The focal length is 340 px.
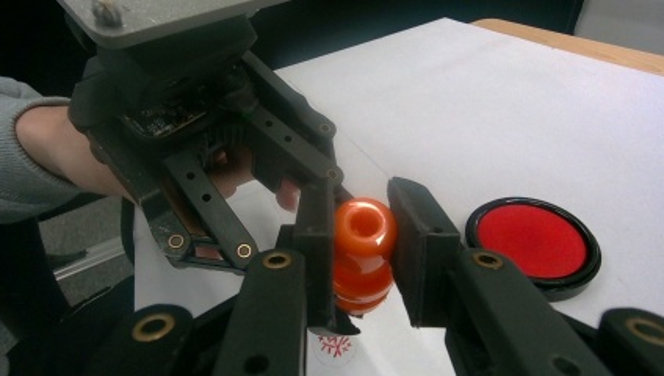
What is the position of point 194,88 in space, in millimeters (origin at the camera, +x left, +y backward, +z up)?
(50, -125, 37)

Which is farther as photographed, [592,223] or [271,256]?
[592,223]

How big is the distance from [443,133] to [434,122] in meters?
0.022

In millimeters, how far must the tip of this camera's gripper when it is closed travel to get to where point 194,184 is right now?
58

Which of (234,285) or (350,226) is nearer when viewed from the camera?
(350,226)

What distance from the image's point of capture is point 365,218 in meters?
0.083

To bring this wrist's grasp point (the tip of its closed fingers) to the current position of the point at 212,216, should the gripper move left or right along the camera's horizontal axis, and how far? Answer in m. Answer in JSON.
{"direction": "left", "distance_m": 0.050}

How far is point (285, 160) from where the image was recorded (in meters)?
0.143

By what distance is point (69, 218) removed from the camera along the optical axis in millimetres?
1346

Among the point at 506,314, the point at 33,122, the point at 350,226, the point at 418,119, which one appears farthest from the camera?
the point at 418,119

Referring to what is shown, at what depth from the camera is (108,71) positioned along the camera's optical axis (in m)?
0.115

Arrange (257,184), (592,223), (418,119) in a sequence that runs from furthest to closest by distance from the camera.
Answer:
1. (418,119)
2. (257,184)
3. (592,223)

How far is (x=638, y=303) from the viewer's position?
17.2 centimetres

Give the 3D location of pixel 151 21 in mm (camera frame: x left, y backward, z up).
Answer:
(42, -80, 39)

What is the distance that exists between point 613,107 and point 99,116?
38.4 cm

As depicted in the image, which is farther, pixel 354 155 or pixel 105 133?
pixel 354 155

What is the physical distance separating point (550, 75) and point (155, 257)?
416mm

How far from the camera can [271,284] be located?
2.30 inches

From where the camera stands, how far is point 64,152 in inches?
6.34

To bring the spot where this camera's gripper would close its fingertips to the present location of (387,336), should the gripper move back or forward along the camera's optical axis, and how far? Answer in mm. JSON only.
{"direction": "forward", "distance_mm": 65}

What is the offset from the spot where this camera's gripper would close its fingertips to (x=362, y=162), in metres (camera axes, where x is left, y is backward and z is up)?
(-0.018, -0.183, 0.028)

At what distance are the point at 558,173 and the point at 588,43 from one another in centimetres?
32.2

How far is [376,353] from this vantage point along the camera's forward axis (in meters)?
0.172

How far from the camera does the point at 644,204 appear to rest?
0.715 feet

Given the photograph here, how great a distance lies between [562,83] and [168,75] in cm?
38.5

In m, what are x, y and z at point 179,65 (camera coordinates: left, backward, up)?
(0.043, -0.095, 0.034)

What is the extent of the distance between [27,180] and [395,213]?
201 millimetres
